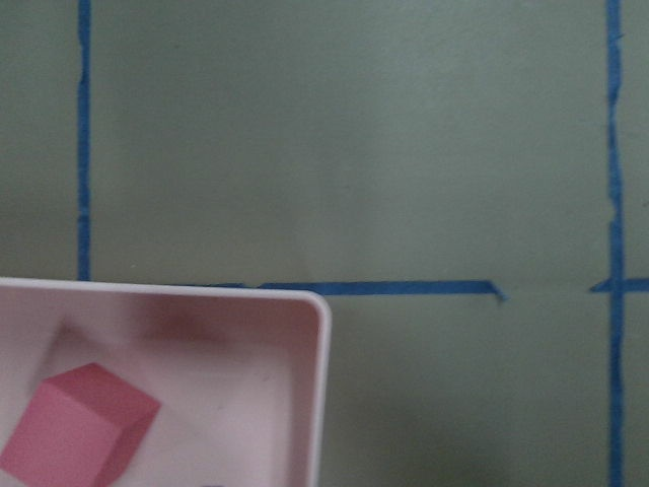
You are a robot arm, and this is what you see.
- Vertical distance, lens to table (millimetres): 350
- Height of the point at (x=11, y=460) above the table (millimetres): 62
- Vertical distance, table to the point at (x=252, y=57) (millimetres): 0
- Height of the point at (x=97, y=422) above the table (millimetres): 63
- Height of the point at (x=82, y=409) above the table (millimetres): 63
